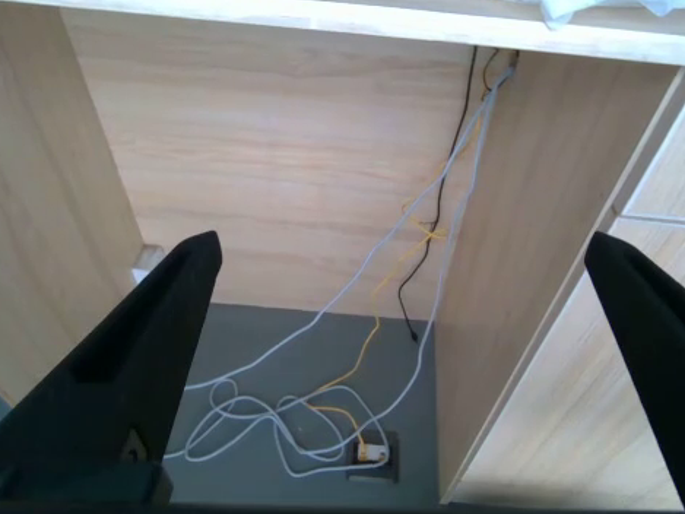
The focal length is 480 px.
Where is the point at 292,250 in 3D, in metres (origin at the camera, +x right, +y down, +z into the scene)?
(-0.115, -0.013, 1.175)

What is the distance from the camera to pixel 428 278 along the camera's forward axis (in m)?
1.17

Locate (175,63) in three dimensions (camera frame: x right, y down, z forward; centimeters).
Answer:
(-28.9, -33.8, 88.5)

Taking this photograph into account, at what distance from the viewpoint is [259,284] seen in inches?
50.18

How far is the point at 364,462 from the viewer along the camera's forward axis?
105.9cm

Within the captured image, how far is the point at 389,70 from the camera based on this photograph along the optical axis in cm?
84.1

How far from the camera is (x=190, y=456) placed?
42.45 inches

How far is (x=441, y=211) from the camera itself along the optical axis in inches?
40.24

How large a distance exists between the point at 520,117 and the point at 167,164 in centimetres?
71.0

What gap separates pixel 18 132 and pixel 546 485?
3.408 feet

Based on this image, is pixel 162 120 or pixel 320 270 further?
pixel 320 270

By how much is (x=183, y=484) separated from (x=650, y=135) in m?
1.06

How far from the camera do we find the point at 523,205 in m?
0.65

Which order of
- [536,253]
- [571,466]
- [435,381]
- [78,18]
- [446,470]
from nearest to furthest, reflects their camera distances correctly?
[536,253], [571,466], [78,18], [446,470], [435,381]

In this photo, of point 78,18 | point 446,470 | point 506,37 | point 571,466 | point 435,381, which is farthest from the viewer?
point 435,381

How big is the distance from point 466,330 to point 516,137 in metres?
0.37

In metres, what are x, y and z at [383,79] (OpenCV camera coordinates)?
(0.073, -0.306, 0.853)

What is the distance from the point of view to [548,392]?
604mm

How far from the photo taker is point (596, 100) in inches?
18.26

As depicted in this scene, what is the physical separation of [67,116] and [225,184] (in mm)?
302

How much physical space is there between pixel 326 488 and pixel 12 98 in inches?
35.60

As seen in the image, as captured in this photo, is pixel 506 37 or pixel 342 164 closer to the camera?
pixel 506 37
